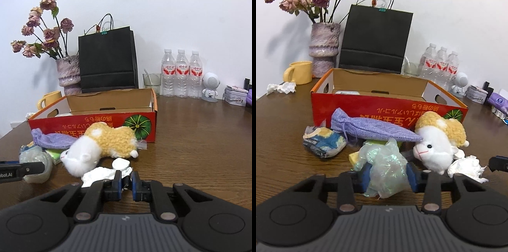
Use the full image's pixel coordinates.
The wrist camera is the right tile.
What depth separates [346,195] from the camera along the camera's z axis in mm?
69

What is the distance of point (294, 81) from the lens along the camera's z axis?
44.7 cm

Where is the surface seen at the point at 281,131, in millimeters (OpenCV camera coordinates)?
(-195, 10, 231)

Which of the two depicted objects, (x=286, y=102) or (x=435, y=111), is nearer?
(x=435, y=111)

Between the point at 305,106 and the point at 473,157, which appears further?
the point at 305,106

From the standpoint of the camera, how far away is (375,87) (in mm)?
463

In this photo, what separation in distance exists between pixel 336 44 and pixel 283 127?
43.4cm

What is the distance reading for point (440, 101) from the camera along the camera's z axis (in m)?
0.403

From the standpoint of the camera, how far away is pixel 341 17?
512mm

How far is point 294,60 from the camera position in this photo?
0.596m

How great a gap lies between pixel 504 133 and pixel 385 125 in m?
0.483

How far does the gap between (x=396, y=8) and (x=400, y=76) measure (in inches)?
15.13

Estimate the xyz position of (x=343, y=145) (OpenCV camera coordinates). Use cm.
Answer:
(-5.6, 2.7, 20.5)

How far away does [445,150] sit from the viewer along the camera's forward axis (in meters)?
0.189

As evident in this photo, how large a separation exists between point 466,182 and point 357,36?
1.909ft

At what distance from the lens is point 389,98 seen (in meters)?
0.247

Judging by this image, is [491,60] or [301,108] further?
[491,60]
